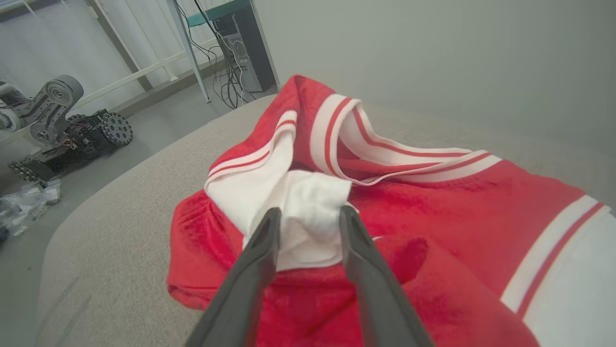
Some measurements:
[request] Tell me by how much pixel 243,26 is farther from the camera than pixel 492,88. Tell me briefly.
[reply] 0.713 m, approximately.
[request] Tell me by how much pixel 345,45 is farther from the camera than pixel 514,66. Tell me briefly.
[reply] 0.216 m, approximately.
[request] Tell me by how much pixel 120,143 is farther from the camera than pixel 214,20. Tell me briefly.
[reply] 0.225 m, approximately.
